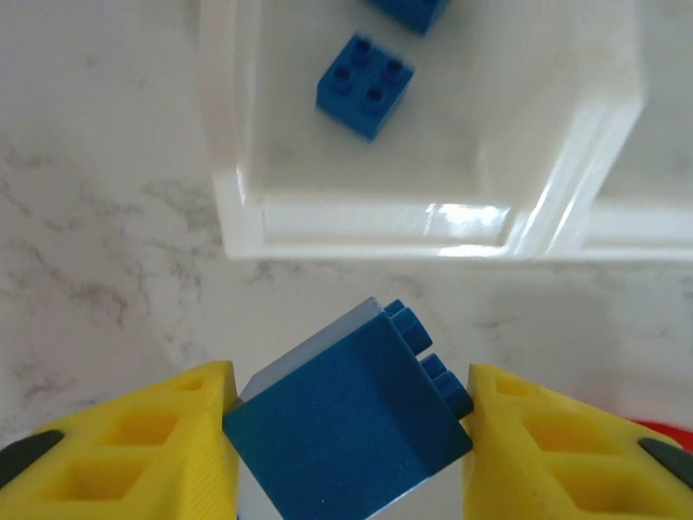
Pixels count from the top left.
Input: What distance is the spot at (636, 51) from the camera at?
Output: 128 mm
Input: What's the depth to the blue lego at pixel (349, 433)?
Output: 82 mm
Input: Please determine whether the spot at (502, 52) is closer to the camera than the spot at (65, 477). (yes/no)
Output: no
